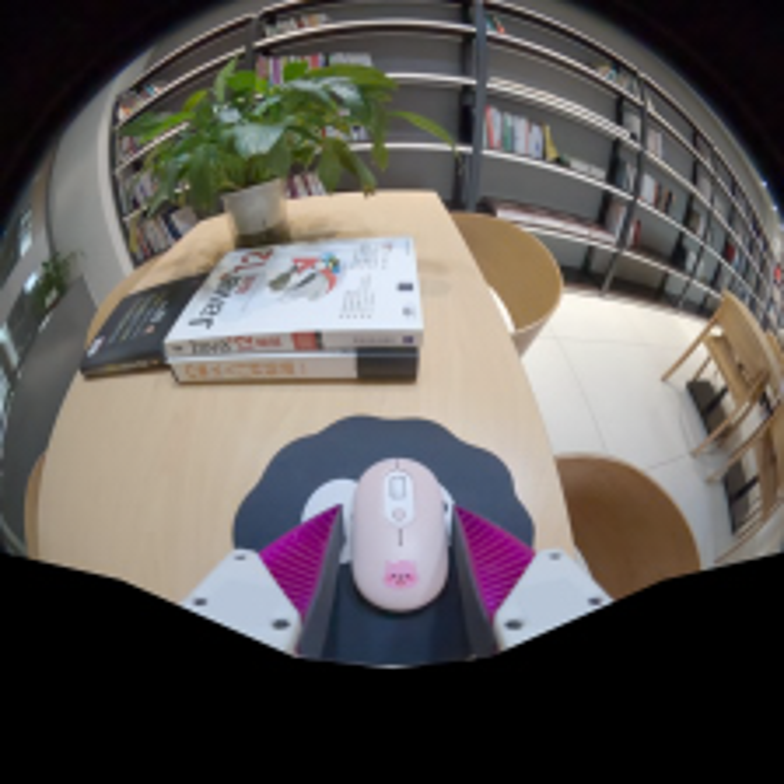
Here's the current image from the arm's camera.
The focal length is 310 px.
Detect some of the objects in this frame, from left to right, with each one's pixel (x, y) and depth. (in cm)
1. wooden chair: [211, 239]; 55.4 cm
2. thick white book: [344, 292]; 28.6 cm
3. thick white book: [400, 362]; 26.6 cm
4. dark gray mouse pad: [477, 481]; 21.9 cm
5. wooden chair: [512, 260]; 59.4 cm

